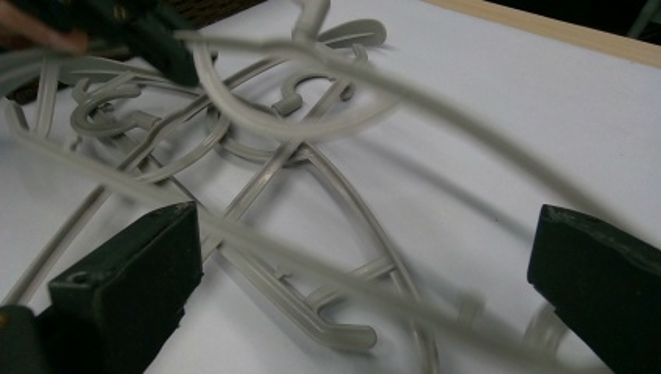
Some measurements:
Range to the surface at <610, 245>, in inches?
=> ~2.6 in
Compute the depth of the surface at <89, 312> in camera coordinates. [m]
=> ~0.055 m
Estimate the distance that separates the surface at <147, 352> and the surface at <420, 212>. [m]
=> ~0.181 m
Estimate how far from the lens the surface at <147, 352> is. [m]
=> ~0.067 m
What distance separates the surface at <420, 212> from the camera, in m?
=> ~0.220 m
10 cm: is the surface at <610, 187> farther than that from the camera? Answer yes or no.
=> Yes
